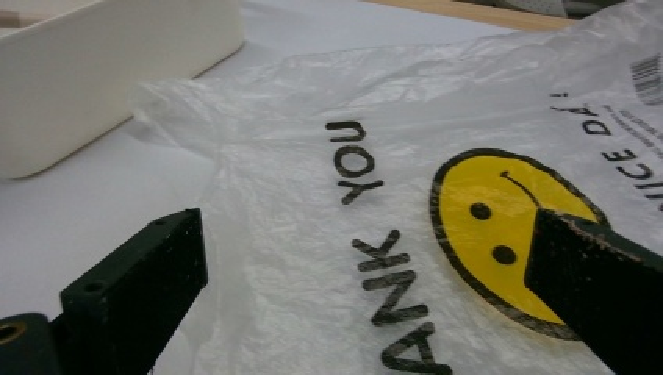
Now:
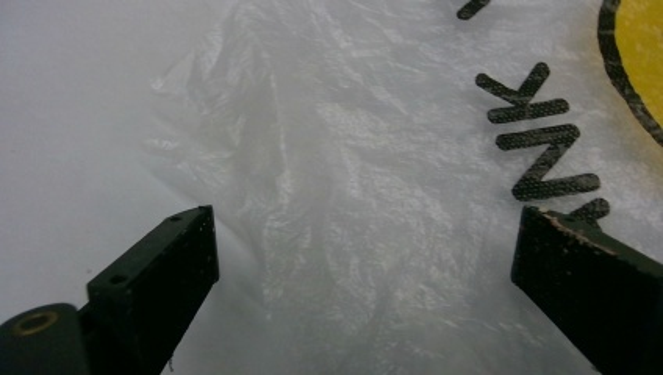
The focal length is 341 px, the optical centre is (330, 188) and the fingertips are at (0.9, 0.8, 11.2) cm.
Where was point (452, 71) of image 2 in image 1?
[337, 238]
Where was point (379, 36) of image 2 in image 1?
[291, 217]
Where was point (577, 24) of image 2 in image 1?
[416, 205]
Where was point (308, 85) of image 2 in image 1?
[241, 254]
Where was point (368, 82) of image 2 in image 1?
[280, 249]
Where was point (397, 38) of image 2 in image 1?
[303, 217]
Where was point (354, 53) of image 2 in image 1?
[272, 230]
